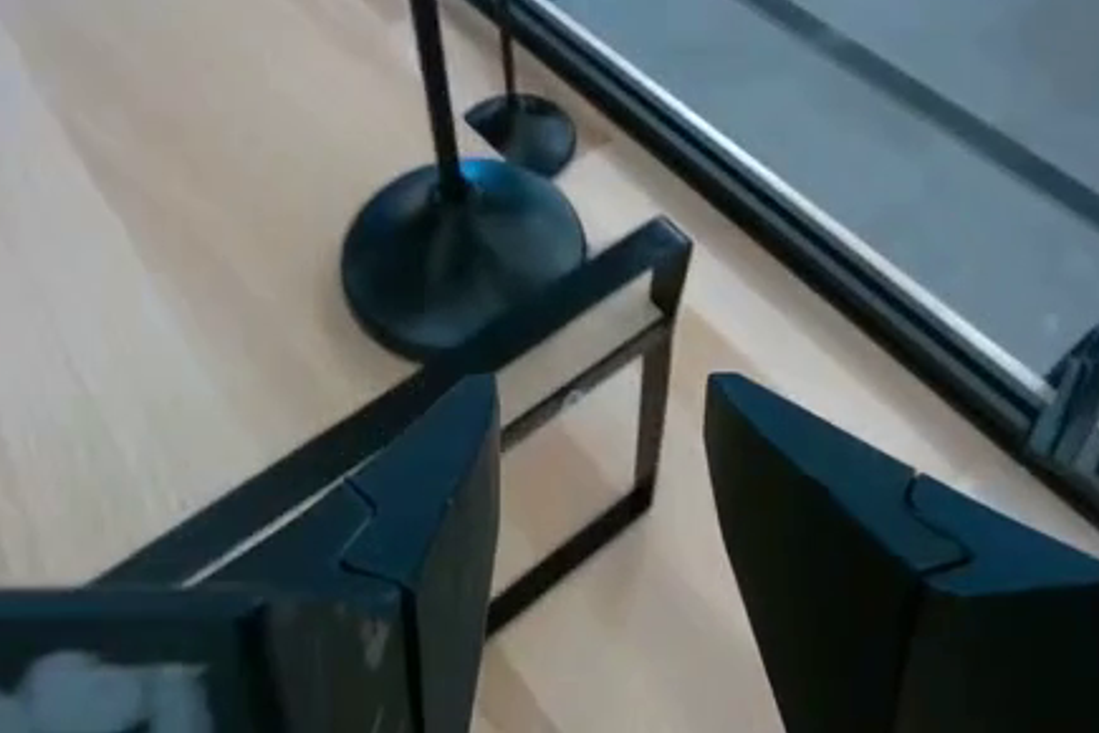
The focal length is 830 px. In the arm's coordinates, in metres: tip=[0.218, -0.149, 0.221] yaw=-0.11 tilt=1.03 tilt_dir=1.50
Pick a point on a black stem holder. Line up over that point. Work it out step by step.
Black stem holder: pixel (463, 236)
Where the gripper would land: (620, 617)
Offset right in the image ≈ -0.036 m
Offset up in the image ≈ 0.091 m
Image right, in the arm's axes = (cos(yaw), sin(yaw)) = (cos(-0.11), sin(-0.11)) = (0.994, -0.110)
Image up, in the arm's axes = (-sin(yaw), cos(yaw)) = (0.110, 0.994)
Move = offset right × image right + offset up × image up = -0.036 × (0.994, -0.110) + 0.091 × (0.110, 0.994) = (-0.026, 0.094) m
New position = tip + move = (0.218, -0.149) + (-0.026, 0.094) = (0.192, -0.055) m
Length of the move = √((-0.026)² + 0.094²) = 0.098 m
Lined up already (within 0.02 m)? 0.098 ≥ 0.02, so no
